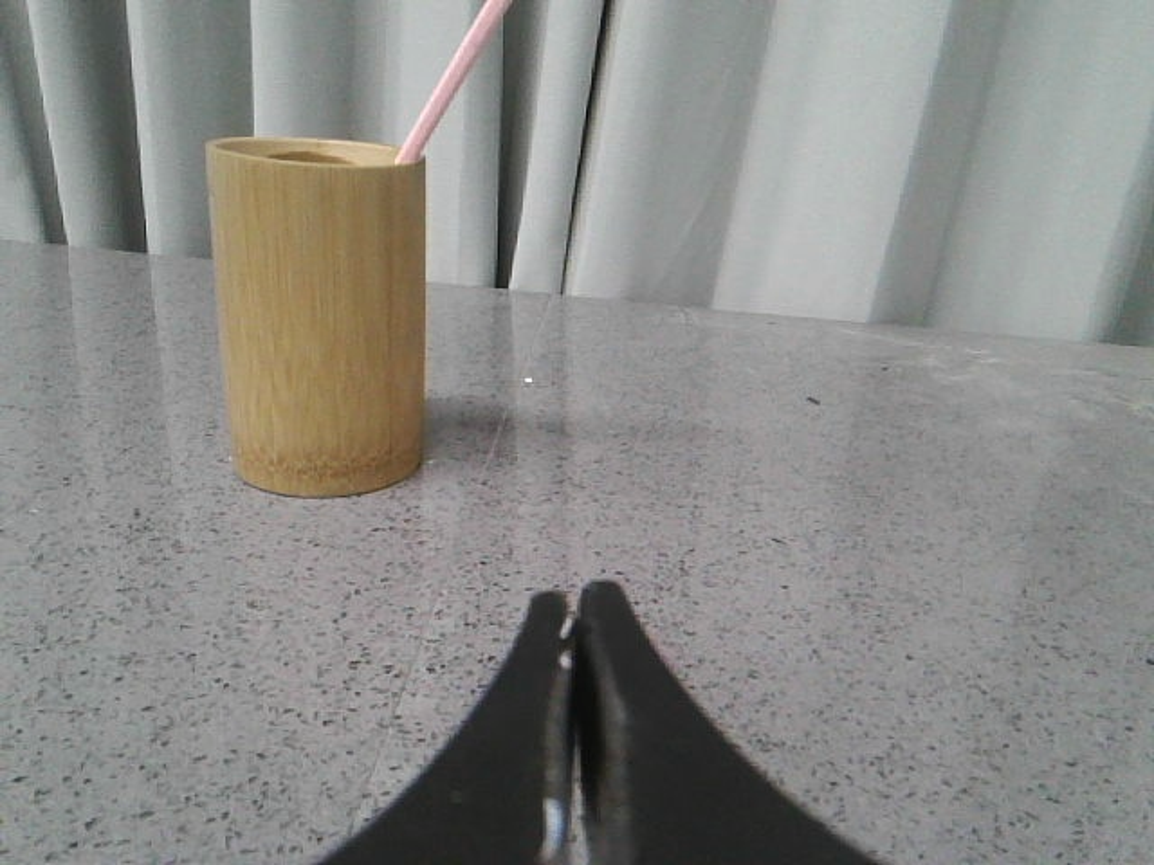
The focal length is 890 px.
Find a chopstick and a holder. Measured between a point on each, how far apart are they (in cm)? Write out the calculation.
Chopstick: pixel (455, 81), depth ≈ 32.5 cm
Holder: pixel (320, 316), depth ≈ 31.9 cm
Difference in the image plane ≈ 9.8 cm
Depth difference = 32.5 - 31.9 = 0.6 cm
Straight-line distance = sqrt(difference in the image plane^2 + depth difference^2) = sqrt(9.8^2 + 0.6^2) = 9.8 cm
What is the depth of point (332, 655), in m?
0.261
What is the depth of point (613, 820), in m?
0.068
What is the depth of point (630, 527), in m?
0.347
